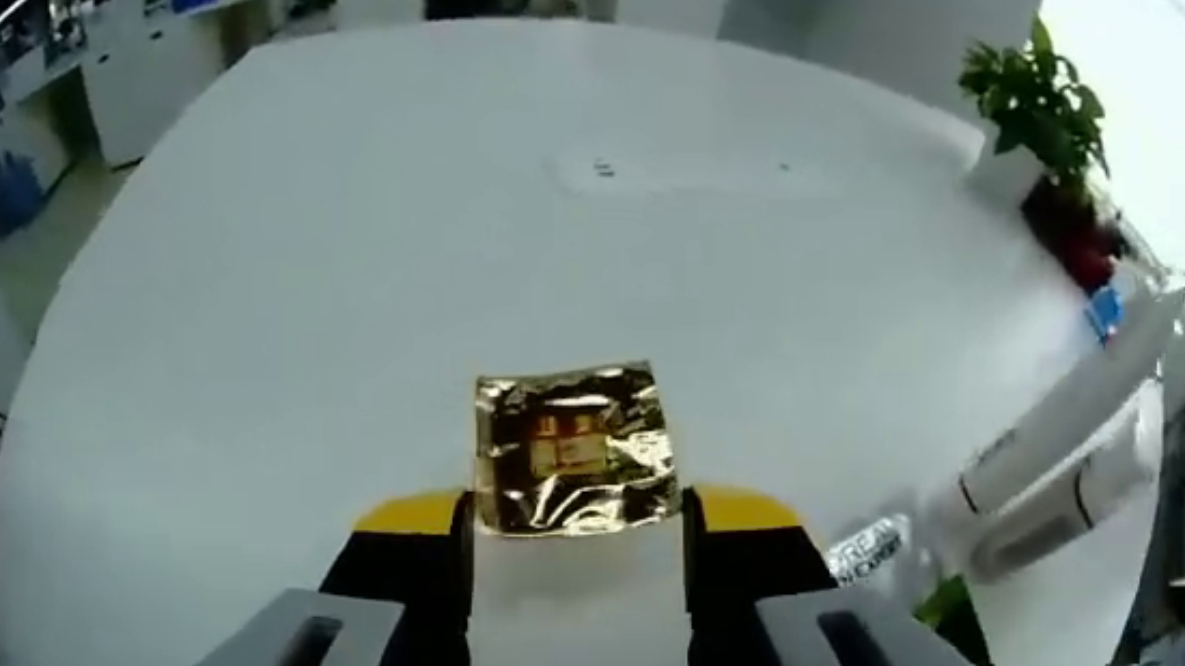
(1) What would you say the width of the gold foil sachet is? Round it.
Solution: 6 centimetres
